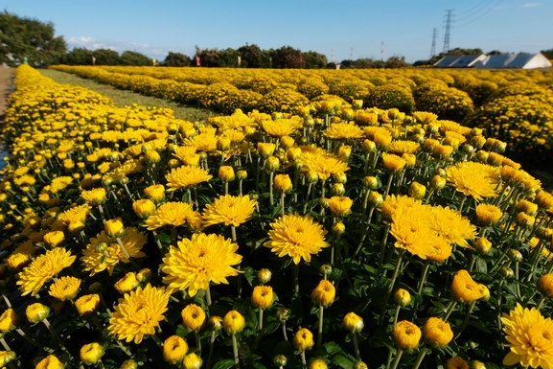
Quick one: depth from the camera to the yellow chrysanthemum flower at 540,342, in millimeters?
approximately 169 millimeters
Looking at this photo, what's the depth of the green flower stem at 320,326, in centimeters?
approximately 19.2 centimeters
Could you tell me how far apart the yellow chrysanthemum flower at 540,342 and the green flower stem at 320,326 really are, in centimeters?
approximately 10.3 centimeters
